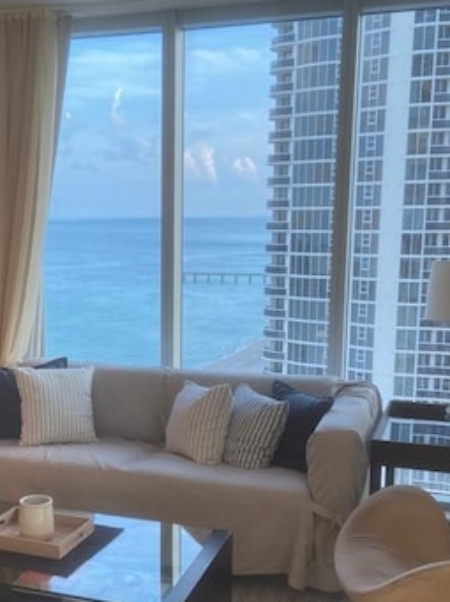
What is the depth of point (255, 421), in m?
3.555
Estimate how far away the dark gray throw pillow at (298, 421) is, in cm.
354.3
